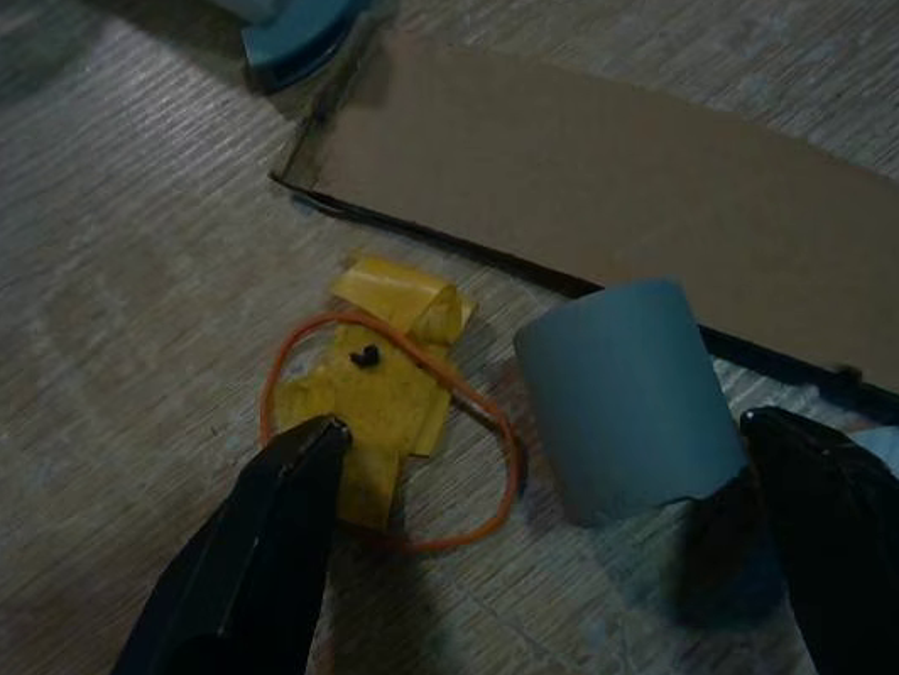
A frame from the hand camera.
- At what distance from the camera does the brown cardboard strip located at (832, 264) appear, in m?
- Around 0.125 metres
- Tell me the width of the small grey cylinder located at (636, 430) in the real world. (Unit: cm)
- Around 2.8 centimetres
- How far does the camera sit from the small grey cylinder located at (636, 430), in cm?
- Around 10.0 centimetres
